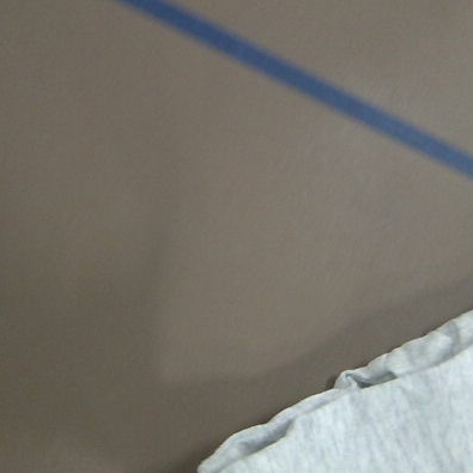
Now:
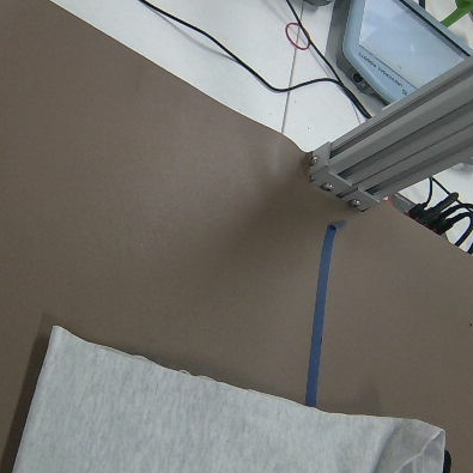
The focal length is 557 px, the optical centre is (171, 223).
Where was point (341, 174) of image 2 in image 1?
out of view
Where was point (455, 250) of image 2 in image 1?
out of view
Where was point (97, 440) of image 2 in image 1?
out of view
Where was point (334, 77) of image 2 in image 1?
out of view
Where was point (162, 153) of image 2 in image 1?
out of view
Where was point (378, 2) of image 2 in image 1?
out of view
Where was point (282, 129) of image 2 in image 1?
out of view
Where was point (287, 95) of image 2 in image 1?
out of view
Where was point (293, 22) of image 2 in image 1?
out of view
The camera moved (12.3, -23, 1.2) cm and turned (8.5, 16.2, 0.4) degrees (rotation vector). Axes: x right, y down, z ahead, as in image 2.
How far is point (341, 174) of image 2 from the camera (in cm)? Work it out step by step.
Same point in image 1: out of view, so can't triangulate
Estimated depth ≈ 46.6 cm
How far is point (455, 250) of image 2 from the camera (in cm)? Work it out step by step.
Same point in image 1: out of view, so can't triangulate
Estimated depth ≈ 55.8 cm
